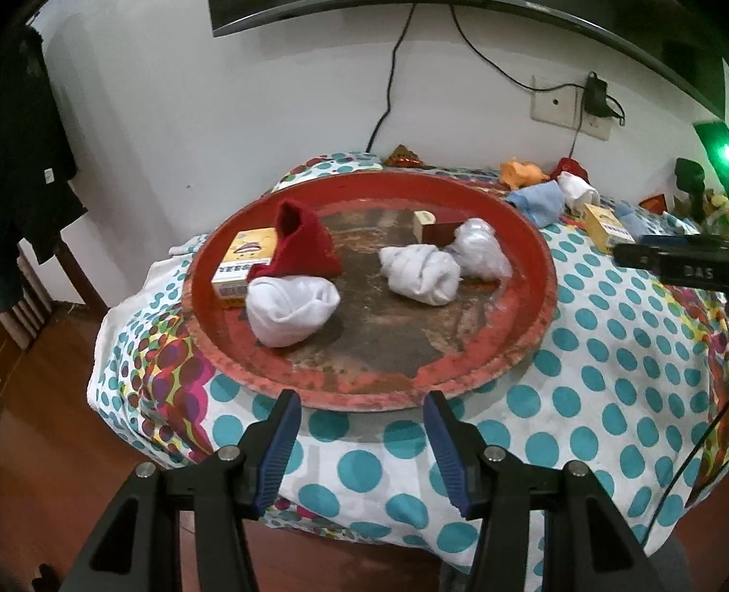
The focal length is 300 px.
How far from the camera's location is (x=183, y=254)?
621 millimetres

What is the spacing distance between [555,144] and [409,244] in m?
0.389

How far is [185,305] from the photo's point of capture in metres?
0.194

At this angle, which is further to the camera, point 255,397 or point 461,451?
point 255,397

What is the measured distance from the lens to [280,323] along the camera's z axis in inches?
6.96

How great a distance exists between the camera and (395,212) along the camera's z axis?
1.155 feet

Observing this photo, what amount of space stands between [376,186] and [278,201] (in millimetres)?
129

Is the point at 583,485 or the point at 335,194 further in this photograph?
the point at 335,194

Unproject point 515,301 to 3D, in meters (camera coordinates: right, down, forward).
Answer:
(0.127, 0.003, 0.225)

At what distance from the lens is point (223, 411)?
0.170 metres

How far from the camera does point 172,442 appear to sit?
0.288 meters

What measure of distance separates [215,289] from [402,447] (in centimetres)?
19.0

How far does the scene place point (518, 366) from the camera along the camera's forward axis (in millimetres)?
180

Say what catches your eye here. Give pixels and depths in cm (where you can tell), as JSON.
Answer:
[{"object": "dark garment", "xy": [10, 187]}, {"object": "red sock", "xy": [301, 247], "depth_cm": 19.9}, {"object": "crumpled clear plastic bag", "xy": [479, 247]}, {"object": "dark red box", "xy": [434, 225], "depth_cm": 27.3}, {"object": "yellow box", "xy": [244, 264]}, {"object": "socket", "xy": [559, 107], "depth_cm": 35.0}]

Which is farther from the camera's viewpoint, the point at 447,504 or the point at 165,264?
the point at 165,264

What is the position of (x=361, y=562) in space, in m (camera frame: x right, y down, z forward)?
(-0.006, 0.602, 0.468)

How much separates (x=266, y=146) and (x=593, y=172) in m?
0.647

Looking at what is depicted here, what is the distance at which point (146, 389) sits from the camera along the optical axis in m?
0.212
